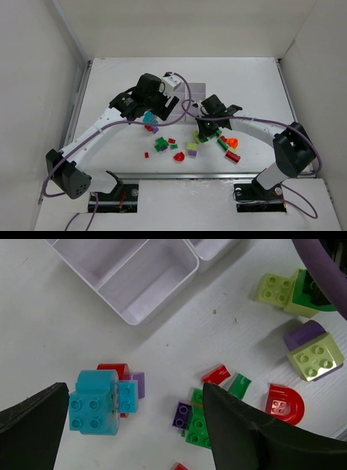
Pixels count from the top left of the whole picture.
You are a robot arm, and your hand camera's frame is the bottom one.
By how much, and which way, is the red arch at column 285, row 404 off to the side of the gripper (cm)? Use a full sentence.
For the fingers to line up with the red arch at column 285, row 404, the hand should shift 17.3 cm right.
if the hand moves 5 cm straight ahead, does it still fall short of the cyan bricks at column 95, row 404
No.
Sideways distance, fingertips to the cyan bricks at column 95, row 404 (cm)? Use a full sentence.
The lateral move that lines the hand up with the cyan bricks at column 95, row 404 is 3.5 cm left.
Along the gripper's pointing direction, would the red arch at column 285, row 404 lie beyond a 4 cm advance?
Yes.
